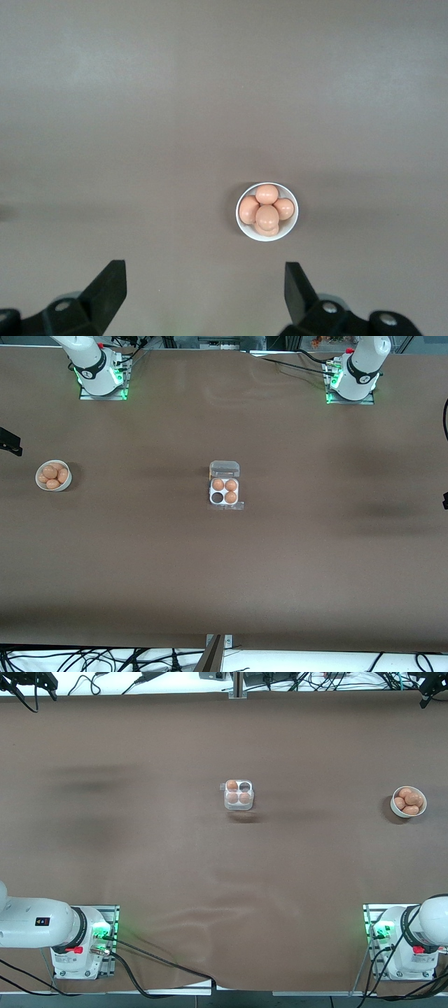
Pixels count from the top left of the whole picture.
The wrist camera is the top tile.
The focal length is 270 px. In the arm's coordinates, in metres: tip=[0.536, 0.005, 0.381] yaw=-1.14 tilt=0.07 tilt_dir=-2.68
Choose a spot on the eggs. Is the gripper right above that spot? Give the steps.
Eggs: pixel (267, 215)
Going straight down, the gripper lands at: (217, 162)
Error right in the image ≈ 0.088 m
Error up in the image ≈ -0.084 m
Image right, in the arm's axes = (cos(yaw), sin(yaw)) = (cos(-1.14), sin(-1.14)) = (0.418, -0.909)
Image up, in the arm's axes = (-sin(yaw), cos(yaw)) = (0.909, 0.418)
Move = error right × image right + error up × image up = 0.088 × (0.418, -0.909) + (-0.084) × (0.909, 0.418) = (-0.040, -0.115) m
Target = tip + move = (0.536, 0.005) + (-0.040, -0.115) = (0.496, -0.110) m
Distance to move = √((-0.040)² + (-0.115)²) = 0.122 m
Lined up (within 0.02 m)? 0.122 ≥ 0.02, so no
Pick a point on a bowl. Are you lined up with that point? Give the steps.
Bowl: pixel (248, 229)
Going straight down, the gripper lands at: (217, 162)
Error right in the image ≈ 0.057 m
Error up in the image ≈ -0.127 m
Image right, in the arm's axes = (cos(yaw), sin(yaw)) = (cos(-1.14), sin(-1.14)) = (0.418, -0.909)
Image up, in the arm's axes = (-sin(yaw), cos(yaw)) = (0.909, 0.418)
Move = error right × image right + error up × image up = 0.057 × (0.418, -0.909) + (-0.127) × (0.909, 0.418) = (-0.092, -0.105) m
Target = tip + move = (0.536, 0.005) + (-0.092, -0.105) = (0.444, -0.100) m
Distance to move = √((-0.092)² + (-0.105)²) = 0.140 m
Lined up (within 0.02 m)? 0.140 ≥ 0.02, so no
